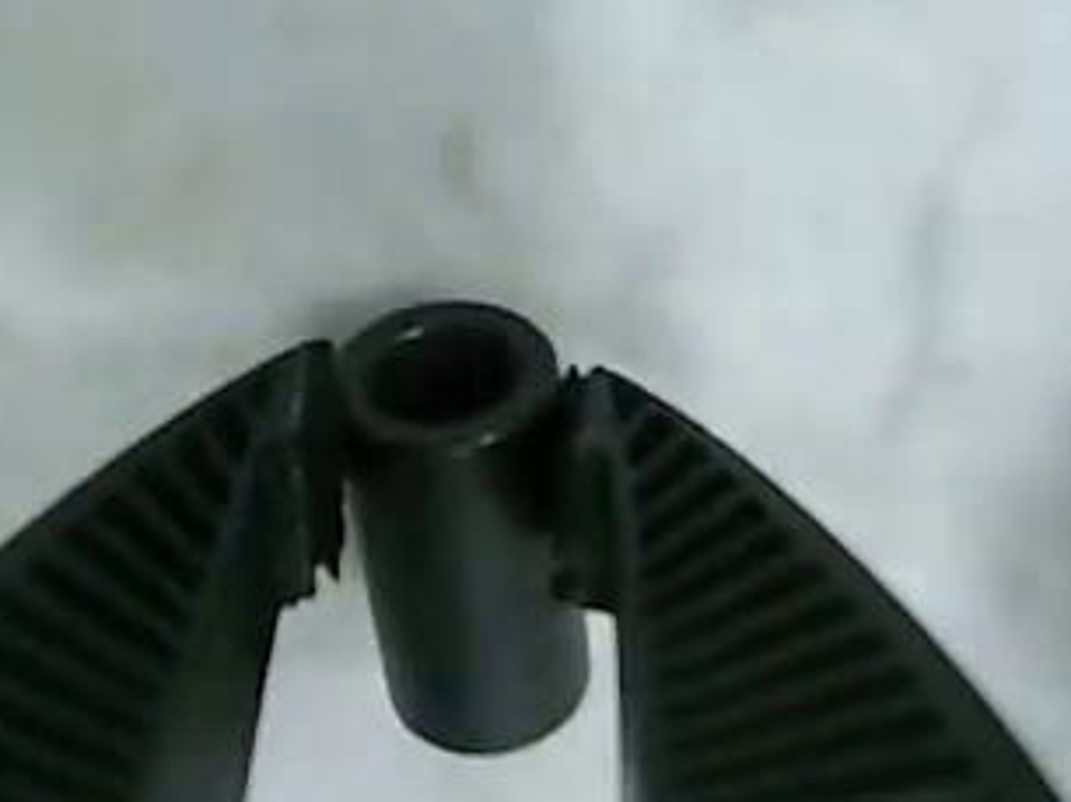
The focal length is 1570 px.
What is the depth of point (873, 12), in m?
0.118
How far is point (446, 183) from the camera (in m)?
0.125
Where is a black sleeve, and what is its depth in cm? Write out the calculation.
Position in the image: (460, 537)
Edge pixels: (450, 301), (492, 751)
Size in the image = √((492 - 450)² + (751 - 301)²) = 452 px
Real size ≈ 3.7 cm
Distance = focal length · real size / size in the image = 1570 · 3.7 / 452 = 12.9 cm
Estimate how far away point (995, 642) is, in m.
0.138
